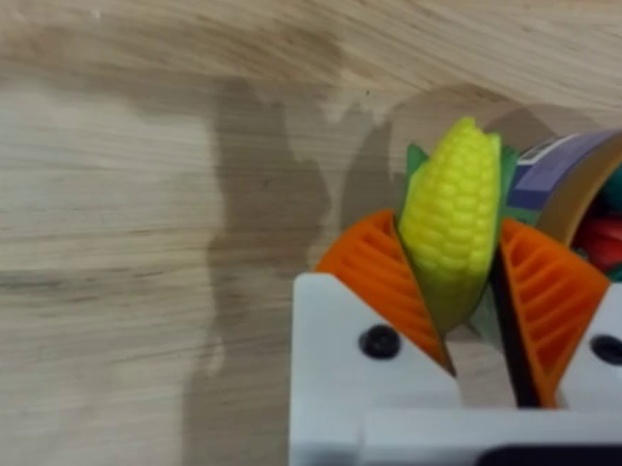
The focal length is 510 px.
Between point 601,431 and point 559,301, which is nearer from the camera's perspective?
point 601,431

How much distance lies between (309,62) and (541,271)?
15.9 cm

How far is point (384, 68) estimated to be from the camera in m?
0.263

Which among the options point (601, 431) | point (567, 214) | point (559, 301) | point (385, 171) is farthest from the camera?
point (385, 171)

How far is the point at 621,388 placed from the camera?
4.02 inches

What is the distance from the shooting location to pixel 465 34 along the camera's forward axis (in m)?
0.273

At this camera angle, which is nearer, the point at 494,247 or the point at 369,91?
the point at 494,247

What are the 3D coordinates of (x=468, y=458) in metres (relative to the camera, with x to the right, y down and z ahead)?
(0.027, 0.039, 0.088)

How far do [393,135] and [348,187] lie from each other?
3.7 cm

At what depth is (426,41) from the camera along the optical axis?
0.878 ft

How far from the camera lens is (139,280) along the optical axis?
0.789ft

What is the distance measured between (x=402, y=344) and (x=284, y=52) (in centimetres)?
17.9

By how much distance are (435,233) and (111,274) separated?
0.513 feet

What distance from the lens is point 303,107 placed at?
0.253 metres

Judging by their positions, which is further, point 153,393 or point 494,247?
point 153,393

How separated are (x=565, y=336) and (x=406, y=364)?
1.68 inches

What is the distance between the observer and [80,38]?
0.731ft

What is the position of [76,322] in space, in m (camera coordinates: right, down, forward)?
(-0.107, 0.041, 0.235)

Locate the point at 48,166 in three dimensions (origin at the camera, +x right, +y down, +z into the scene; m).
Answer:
(-0.115, -0.029, 0.225)

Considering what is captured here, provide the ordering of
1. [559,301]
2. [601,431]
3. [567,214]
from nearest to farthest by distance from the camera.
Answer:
[601,431] < [559,301] < [567,214]

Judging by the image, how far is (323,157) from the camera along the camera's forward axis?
259 mm

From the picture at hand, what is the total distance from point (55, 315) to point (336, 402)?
179 mm

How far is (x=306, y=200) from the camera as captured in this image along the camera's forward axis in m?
0.259
